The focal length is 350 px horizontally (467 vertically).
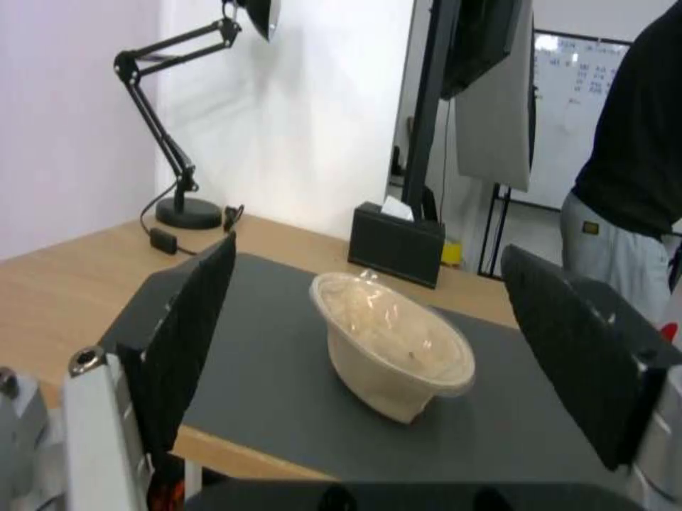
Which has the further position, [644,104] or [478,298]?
[644,104]

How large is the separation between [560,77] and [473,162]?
3.670 feet

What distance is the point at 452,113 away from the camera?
2.847 m

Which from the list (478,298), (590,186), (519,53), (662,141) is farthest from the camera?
(519,53)

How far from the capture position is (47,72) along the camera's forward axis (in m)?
0.723

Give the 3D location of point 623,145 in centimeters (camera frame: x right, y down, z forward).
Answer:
(99.1, -29.3, 119.2)

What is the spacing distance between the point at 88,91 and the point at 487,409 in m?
0.957

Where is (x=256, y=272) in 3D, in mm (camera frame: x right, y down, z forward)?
(-151, 20, 627)

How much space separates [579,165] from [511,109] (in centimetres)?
129.2

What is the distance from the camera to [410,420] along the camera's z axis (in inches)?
14.14

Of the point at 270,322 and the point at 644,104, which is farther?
the point at 644,104

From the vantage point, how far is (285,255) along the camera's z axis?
744 mm

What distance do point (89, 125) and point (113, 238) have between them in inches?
12.61

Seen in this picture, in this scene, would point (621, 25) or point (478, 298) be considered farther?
point (621, 25)

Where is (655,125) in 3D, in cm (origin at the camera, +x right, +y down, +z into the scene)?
(103.0, -32.2, 111.5)

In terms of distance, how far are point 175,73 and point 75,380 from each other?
3.426 feet

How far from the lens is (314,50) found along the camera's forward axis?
2.844ft

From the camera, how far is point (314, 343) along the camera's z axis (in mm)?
473

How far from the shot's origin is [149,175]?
0.998 metres

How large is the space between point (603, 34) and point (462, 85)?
90.03 inches

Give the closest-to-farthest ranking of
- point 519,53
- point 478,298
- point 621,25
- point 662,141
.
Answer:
point 478,298 → point 662,141 → point 519,53 → point 621,25

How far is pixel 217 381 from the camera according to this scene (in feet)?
1.230

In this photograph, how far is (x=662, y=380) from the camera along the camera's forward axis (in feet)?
0.237
